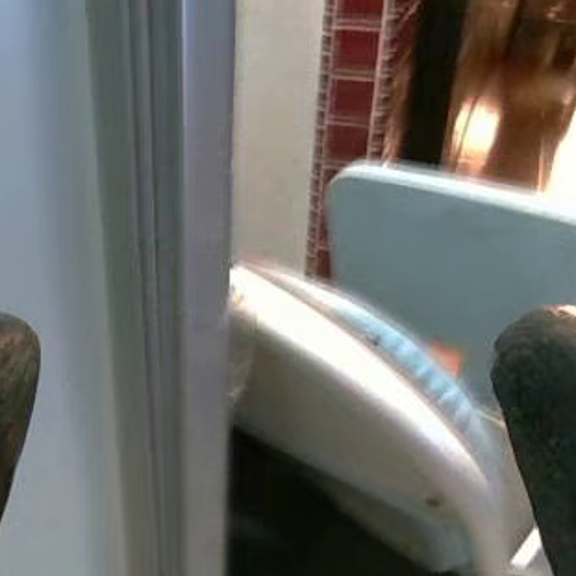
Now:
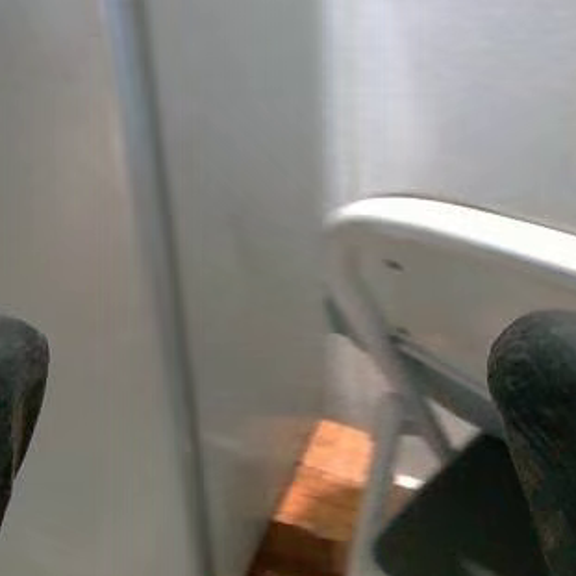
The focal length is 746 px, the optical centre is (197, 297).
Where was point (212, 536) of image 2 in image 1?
out of view
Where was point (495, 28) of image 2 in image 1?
hidden
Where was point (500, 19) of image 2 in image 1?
hidden
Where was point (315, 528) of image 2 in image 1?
hidden
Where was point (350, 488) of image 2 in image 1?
hidden
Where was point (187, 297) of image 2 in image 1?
out of view
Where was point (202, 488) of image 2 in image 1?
out of view
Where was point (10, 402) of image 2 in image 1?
on the gripper
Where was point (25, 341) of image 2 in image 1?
on the gripper
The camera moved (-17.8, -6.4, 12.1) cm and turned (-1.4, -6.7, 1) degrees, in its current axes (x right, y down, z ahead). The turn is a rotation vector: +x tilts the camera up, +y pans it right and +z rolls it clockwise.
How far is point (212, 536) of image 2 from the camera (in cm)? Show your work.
Same point in image 1: out of view, so can't triangulate
Depth ≈ 67.9 cm
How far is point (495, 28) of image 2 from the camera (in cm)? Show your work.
Same point in image 1: hidden, so can't triangulate
Depth ≈ 68.4 cm
